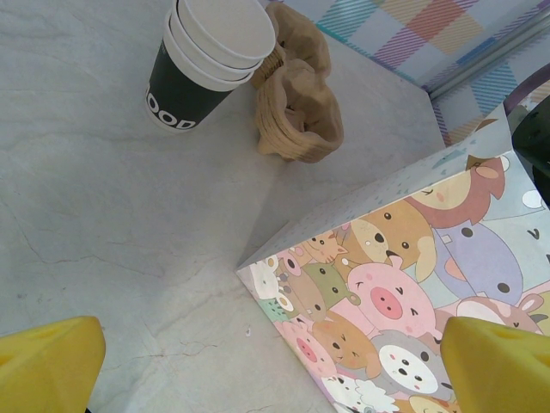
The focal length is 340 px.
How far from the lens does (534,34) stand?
743 millimetres

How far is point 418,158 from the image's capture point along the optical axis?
27.69 inches

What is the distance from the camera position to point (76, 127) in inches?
12.38

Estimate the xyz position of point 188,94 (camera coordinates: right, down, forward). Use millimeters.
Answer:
(-75, -105, 311)

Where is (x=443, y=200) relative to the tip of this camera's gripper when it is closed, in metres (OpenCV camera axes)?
(0.090, -0.039, 0.083)

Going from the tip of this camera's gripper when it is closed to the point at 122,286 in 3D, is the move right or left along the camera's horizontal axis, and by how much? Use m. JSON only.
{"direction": "left", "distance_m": 0.128}

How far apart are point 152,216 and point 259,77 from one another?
24.2 cm

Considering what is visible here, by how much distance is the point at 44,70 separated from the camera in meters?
0.316

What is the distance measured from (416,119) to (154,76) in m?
0.637

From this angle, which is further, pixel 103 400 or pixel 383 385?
pixel 383 385

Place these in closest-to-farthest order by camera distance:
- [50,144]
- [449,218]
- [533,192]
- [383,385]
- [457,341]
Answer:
[457,341] < [533,192] < [449,218] < [383,385] < [50,144]

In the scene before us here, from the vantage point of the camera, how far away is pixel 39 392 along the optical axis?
6.9cm

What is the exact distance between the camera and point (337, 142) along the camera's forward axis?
41.1 centimetres

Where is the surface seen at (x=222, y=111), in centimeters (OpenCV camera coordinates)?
(-6.1, -12.2, 43.0)

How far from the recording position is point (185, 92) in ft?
1.015

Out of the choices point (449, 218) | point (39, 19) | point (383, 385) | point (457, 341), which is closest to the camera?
point (457, 341)

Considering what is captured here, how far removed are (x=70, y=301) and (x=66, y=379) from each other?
0.218 meters

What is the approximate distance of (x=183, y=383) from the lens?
289 millimetres

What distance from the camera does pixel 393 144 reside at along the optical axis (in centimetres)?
66.2

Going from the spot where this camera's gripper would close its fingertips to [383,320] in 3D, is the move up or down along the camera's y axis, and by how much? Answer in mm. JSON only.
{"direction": "down", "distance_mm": 45}

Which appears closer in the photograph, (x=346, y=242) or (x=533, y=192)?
(x=533, y=192)

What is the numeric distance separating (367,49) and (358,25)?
0.075 metres

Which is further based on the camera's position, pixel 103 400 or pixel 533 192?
pixel 103 400

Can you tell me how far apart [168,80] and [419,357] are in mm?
303

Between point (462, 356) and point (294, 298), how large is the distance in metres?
0.227

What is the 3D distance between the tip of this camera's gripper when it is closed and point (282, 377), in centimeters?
28.9

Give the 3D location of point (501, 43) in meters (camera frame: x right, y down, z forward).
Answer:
(0.545, -0.386, 0.786)
